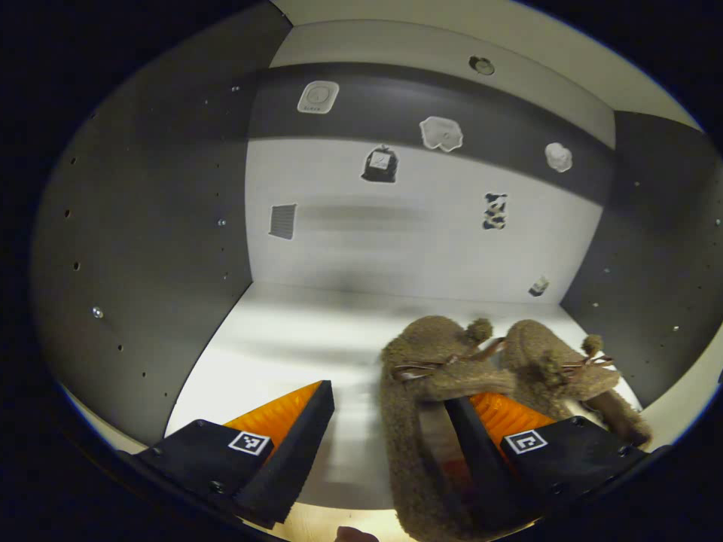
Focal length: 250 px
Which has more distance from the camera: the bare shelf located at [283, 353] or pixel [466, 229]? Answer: pixel [466, 229]
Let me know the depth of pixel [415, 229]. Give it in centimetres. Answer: approx. 26.7 cm
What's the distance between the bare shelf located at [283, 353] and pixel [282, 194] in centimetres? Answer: approx. 18.9 cm
